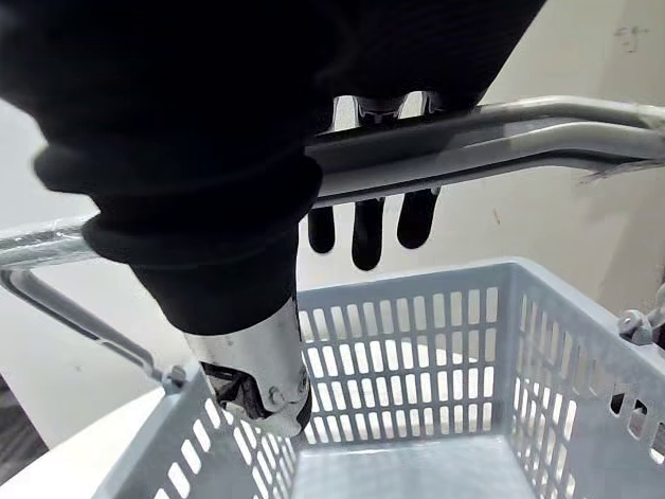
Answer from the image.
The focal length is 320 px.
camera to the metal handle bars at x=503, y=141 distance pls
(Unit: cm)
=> 7.9
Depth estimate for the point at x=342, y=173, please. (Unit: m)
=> 0.083
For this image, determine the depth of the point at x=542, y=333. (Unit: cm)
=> 23.2
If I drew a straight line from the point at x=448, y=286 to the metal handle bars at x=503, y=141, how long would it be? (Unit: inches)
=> 8.7
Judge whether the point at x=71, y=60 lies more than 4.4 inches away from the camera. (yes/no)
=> No.
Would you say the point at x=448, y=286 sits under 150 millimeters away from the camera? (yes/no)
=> No.
